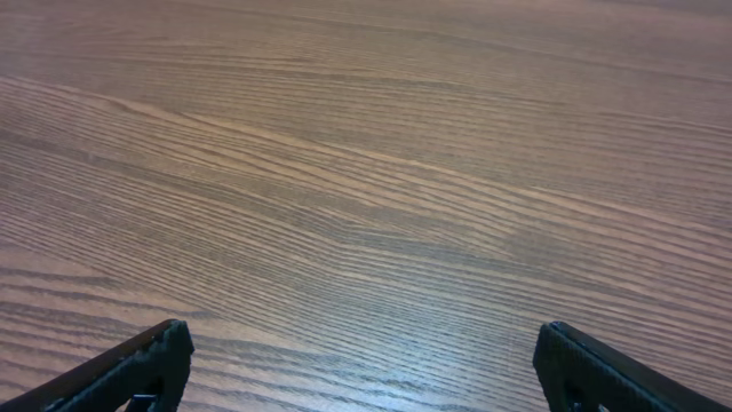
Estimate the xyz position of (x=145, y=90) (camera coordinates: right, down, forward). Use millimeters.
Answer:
(-219, -115, 373)

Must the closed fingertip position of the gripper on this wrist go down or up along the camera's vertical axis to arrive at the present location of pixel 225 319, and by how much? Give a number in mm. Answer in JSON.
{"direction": "down", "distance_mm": 34}

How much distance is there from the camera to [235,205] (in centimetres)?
27.7

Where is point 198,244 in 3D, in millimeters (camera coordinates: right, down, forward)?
(-113, 28, 255)

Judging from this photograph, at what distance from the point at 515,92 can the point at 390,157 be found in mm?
155

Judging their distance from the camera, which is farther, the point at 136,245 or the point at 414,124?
the point at 414,124

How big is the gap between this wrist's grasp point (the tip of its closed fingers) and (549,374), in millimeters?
46

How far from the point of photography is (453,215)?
0.877ft

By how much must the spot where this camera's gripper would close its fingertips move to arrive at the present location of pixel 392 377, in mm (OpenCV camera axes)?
(16, 58, 104)

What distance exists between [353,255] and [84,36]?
45.9cm

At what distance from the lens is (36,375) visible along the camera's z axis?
202 millimetres

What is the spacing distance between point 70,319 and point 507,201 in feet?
0.975

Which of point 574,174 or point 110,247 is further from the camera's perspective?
point 574,174

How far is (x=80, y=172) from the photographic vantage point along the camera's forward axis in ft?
0.989

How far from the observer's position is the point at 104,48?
0.430 metres

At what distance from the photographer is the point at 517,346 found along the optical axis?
20.8cm

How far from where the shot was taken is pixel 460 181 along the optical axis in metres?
0.288

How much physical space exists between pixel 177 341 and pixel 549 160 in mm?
297

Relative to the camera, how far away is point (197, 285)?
23.5 centimetres

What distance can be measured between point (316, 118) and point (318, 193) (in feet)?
0.302

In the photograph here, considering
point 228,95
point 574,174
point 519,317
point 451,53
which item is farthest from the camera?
point 451,53

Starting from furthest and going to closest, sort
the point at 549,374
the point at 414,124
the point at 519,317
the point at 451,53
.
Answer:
the point at 451,53 > the point at 414,124 > the point at 519,317 > the point at 549,374

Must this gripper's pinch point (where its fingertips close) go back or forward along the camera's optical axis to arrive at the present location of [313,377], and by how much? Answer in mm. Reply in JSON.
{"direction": "forward", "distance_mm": 105}

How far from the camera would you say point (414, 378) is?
19.8 cm

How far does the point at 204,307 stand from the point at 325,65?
0.278 meters

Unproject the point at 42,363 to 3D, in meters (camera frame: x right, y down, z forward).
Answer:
(-0.179, 0.089, 0.206)

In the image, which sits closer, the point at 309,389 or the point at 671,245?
the point at 309,389
